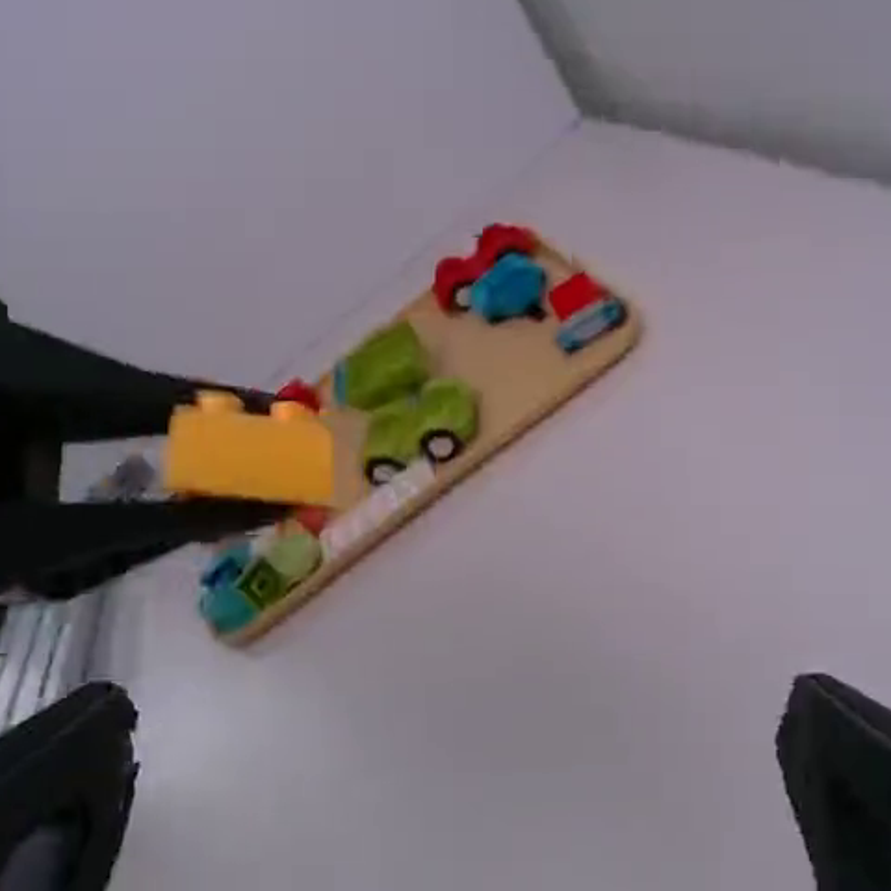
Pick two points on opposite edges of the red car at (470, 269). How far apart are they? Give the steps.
True span ≈ 9.6 cm
Endpoints: (436, 299), (521, 227)
Span in the image = √((521 - 436)² + (299 - 227)²) = 111 px
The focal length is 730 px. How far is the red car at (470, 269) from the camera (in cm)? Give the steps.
Distance from the camera = focal length · true span / span in the image = 730 · 9.6 / 111 = 63.1 cm
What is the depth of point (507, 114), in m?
0.763
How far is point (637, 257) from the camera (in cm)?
54.1
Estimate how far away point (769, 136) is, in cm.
54.2
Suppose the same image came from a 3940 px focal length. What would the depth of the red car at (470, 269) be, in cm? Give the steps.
Distance from the camera = focal length · true span / span in the image = 3940 · 9.6 / 111 = 340.8 cm
